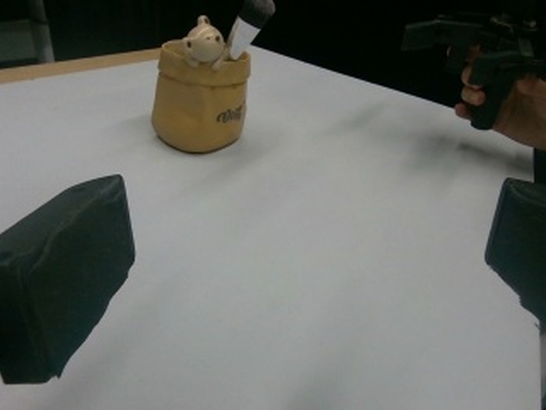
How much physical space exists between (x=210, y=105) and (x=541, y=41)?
0.30 meters

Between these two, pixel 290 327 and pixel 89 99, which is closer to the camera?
pixel 290 327

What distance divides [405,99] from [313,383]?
1.687ft

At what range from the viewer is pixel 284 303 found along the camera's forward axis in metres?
0.21

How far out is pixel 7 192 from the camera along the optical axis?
24.8 cm

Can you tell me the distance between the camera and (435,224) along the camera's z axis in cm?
29.7

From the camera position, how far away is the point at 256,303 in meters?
0.20

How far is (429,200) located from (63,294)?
1.042 feet

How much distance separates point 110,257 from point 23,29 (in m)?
1.97

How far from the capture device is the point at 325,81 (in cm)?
58.8

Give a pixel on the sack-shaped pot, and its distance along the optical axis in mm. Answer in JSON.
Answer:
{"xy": [200, 99], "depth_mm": 300}

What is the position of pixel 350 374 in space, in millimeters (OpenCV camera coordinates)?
(37, 81, 175)

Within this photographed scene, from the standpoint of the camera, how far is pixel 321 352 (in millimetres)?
184

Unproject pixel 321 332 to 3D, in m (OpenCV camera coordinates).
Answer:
(0.026, 0.067, 0.194)

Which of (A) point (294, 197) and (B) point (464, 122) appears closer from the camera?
(A) point (294, 197)

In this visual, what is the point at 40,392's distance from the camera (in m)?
0.15

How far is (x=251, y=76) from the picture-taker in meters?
0.55

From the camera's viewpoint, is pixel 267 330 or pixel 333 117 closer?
pixel 267 330
